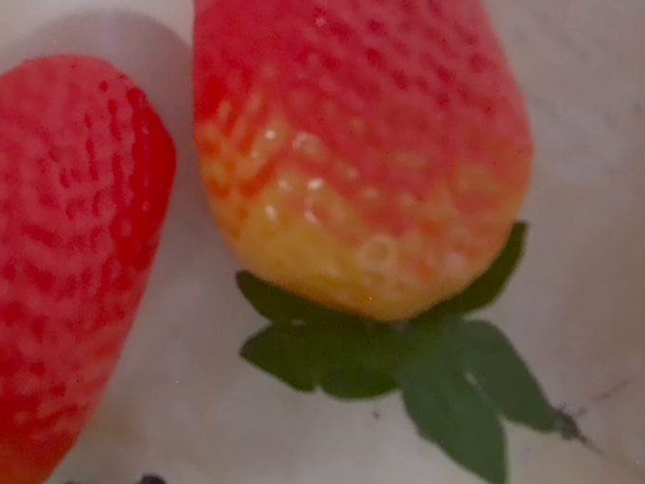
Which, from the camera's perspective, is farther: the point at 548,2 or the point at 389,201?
the point at 548,2

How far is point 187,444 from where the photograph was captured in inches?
4.19

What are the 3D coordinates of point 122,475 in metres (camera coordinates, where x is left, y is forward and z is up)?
(0.033, 0.103, -0.036)

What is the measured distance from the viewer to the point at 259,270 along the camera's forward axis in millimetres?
85

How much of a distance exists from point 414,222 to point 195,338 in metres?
0.04

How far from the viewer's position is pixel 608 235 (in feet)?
0.43

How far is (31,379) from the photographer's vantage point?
0.07 m

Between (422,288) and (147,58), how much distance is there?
0.156ft

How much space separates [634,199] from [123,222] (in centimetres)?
9.3

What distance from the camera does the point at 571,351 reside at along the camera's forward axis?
0.13m

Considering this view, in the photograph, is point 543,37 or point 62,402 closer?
point 62,402

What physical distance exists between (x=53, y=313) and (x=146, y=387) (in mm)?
34

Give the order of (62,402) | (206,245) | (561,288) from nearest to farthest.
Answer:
(62,402), (206,245), (561,288)

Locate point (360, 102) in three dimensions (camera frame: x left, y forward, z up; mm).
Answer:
(-4, 75, 15)

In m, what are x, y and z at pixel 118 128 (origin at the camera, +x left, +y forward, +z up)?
(0.025, 0.076, 0.013)

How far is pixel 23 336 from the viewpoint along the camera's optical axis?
68mm

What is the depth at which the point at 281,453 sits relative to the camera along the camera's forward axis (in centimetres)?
11.4

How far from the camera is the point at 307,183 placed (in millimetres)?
76

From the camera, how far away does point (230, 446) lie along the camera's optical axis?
0.11m

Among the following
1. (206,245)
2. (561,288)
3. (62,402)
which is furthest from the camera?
(561,288)

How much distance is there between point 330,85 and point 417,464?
74 mm

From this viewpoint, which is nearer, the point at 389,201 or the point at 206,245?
the point at 389,201
